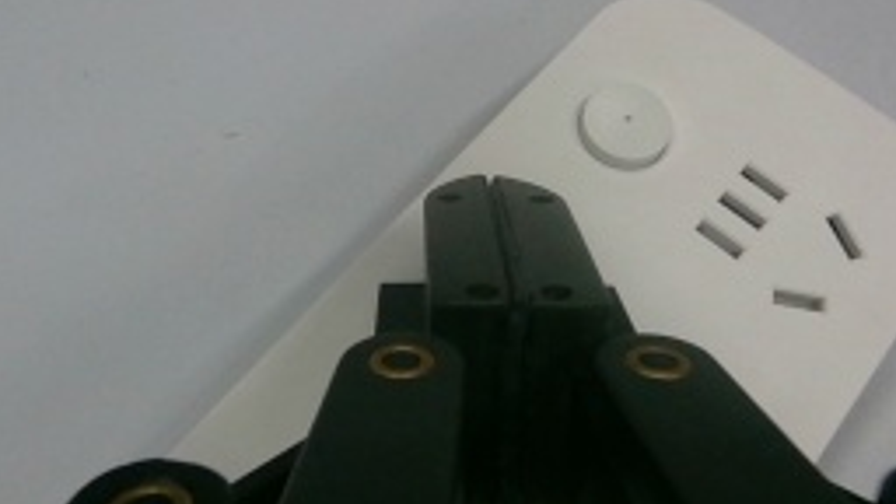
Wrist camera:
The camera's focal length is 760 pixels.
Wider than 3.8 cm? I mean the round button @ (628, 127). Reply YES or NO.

NO.

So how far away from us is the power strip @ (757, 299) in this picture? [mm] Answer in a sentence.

Looking through the camera, the power strip @ (757, 299) is about 114 mm away.

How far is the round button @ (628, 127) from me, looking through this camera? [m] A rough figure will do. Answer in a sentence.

In camera coordinates, the round button @ (628, 127) has a depth of 0.12 m.

